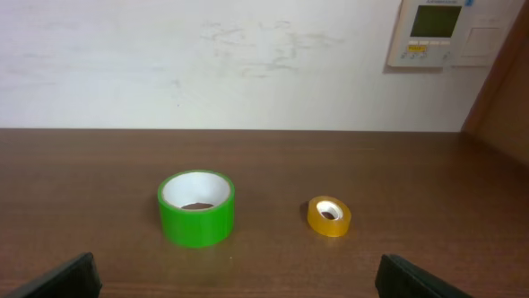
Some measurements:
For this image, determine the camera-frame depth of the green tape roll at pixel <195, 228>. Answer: 317 mm
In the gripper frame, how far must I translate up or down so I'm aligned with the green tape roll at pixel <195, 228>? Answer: 128 mm down
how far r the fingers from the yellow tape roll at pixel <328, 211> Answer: 313 mm
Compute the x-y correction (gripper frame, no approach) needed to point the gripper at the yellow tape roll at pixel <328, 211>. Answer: 116 mm right, then 148 mm down
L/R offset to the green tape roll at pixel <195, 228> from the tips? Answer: 50 mm left
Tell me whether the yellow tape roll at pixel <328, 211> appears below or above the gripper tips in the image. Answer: above
